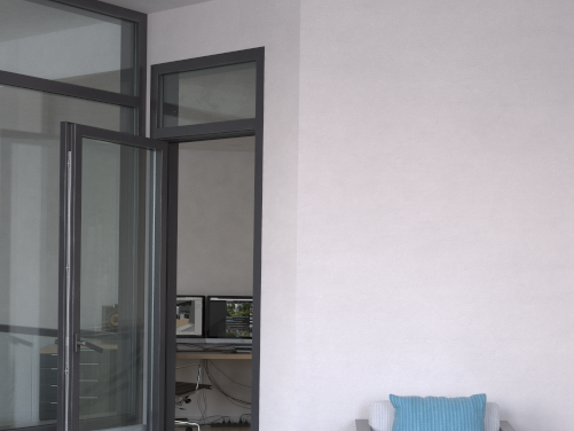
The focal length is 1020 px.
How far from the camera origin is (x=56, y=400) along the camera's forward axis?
5.61 metres

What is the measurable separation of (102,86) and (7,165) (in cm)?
78

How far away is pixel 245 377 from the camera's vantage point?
32.9 ft

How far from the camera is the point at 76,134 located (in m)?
5.36

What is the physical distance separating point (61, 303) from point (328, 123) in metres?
1.65

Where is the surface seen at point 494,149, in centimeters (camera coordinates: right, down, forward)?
(110, -35, 536)

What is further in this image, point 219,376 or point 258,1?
point 219,376

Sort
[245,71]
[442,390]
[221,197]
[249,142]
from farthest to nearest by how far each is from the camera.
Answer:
1. [221,197]
2. [249,142]
3. [245,71]
4. [442,390]

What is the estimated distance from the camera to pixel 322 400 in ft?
17.2

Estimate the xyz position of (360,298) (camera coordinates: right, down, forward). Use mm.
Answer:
(382, 433, 5277)

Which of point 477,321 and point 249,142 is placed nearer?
point 477,321

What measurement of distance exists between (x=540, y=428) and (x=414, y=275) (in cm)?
107

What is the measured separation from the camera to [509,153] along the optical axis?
211 inches

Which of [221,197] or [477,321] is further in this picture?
[221,197]

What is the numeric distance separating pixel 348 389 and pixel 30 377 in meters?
1.70

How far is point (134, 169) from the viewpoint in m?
5.80

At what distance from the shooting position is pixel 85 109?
582 centimetres

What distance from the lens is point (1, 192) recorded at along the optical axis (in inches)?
213

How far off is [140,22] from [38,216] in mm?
1328

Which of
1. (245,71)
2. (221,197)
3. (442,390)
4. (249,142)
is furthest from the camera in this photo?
(221,197)

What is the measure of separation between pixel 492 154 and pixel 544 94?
0.43m

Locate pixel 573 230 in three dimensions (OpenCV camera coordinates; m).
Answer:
(1.54, 0.08, 5.35)

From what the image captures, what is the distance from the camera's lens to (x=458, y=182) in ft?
17.5
